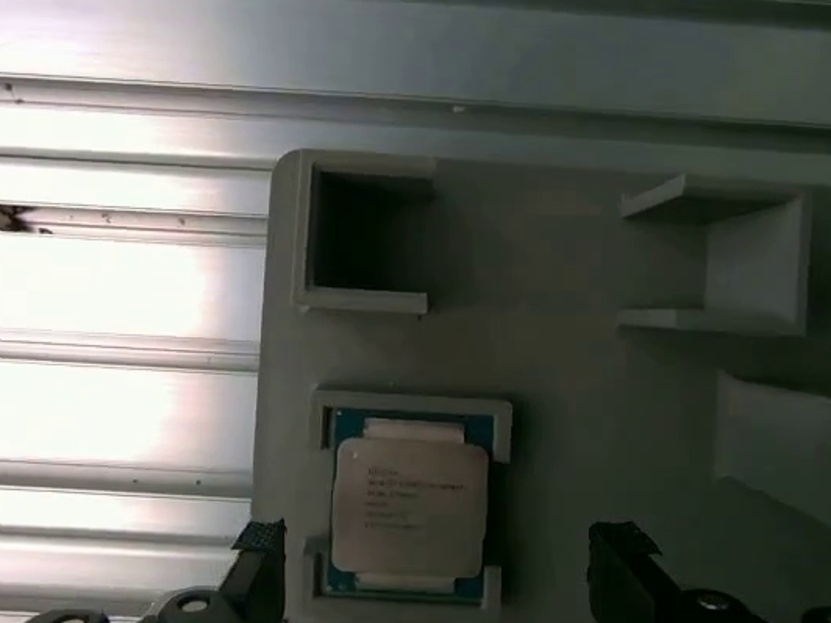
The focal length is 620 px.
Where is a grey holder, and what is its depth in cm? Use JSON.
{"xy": [753, 227], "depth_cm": 16.6}
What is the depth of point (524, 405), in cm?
18.8
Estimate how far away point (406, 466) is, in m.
0.173
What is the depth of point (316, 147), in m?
0.193
